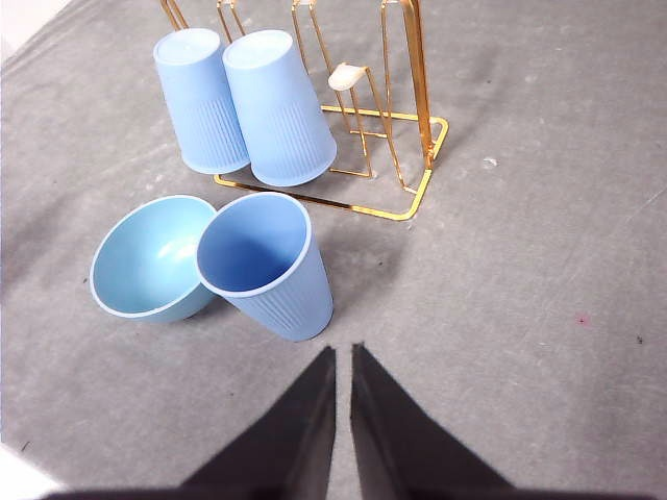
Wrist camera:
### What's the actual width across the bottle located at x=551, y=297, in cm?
not in the image

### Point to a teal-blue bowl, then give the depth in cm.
x=152, y=256, 44.5 centimetres

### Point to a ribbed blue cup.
x=267, y=265

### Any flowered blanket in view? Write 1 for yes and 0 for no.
0

